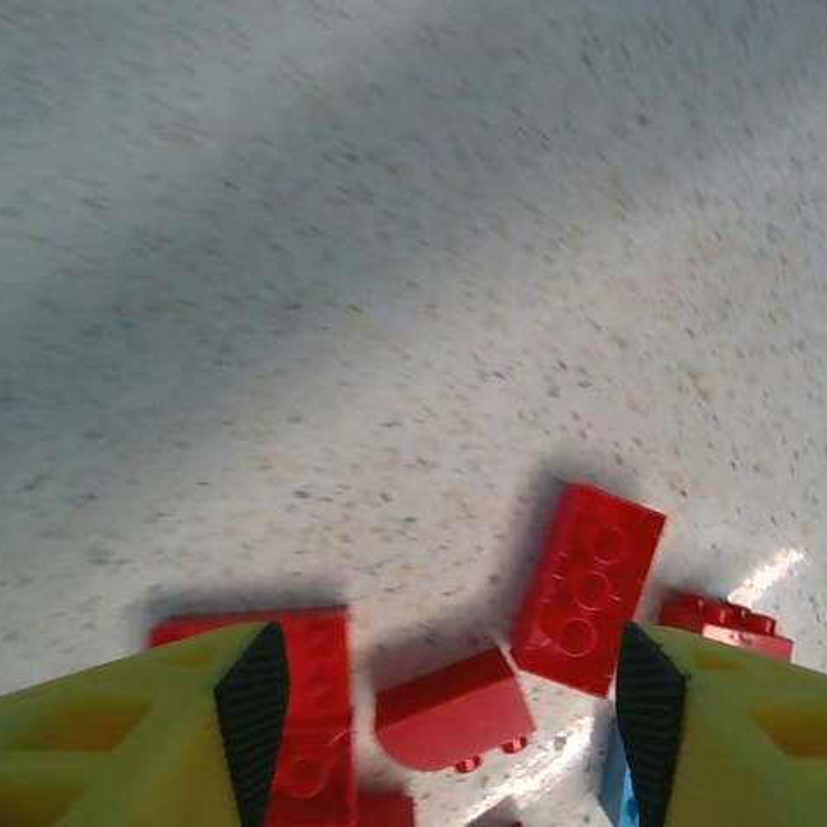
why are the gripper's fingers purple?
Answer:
they aren't purple, the fingers are yellow-green with black ridged pads.
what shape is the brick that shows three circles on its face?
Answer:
it's a rectangular block.
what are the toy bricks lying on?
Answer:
they're lying on a pale speckled surface.
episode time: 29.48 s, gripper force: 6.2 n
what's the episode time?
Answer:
29.48 s
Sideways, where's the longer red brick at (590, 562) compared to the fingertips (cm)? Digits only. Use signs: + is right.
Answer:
4.5
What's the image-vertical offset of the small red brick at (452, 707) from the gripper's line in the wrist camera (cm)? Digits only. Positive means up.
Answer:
-10.0
